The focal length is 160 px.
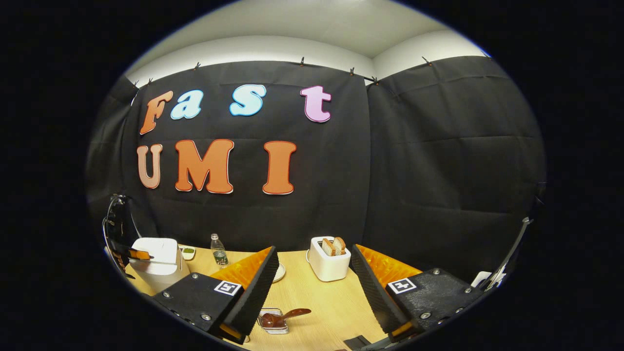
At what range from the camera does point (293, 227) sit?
0.816m

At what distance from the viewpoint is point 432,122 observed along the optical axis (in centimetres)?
58.3

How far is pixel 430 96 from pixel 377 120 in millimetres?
429

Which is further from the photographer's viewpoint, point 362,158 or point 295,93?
point 362,158

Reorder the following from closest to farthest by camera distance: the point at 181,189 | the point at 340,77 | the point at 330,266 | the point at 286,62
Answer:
the point at 330,266, the point at 181,189, the point at 286,62, the point at 340,77

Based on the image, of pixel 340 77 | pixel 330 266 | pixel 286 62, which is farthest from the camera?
pixel 340 77

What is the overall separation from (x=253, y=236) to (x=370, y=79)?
1612 mm

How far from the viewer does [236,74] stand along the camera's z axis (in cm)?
65.9

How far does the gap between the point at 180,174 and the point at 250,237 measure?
0.572 meters

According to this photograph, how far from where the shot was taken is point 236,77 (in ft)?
2.181

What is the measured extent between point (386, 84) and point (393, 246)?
1228mm

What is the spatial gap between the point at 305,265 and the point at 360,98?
3.977ft

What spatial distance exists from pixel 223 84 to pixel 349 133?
858 mm

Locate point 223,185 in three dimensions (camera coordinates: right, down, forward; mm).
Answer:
(-464, 34, 713)

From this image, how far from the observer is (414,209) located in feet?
2.121

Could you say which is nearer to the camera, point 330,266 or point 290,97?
point 330,266

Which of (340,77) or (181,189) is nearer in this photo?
(181,189)

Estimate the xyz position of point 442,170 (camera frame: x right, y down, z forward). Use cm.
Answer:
(59.6, -4.3, 53.8)

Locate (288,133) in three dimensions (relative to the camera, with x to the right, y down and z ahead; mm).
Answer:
(-131, -275, 790)

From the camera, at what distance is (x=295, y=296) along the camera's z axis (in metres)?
0.424

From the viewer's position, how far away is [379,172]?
0.880 m

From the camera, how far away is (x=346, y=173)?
88.5 centimetres

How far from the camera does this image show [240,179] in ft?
2.410
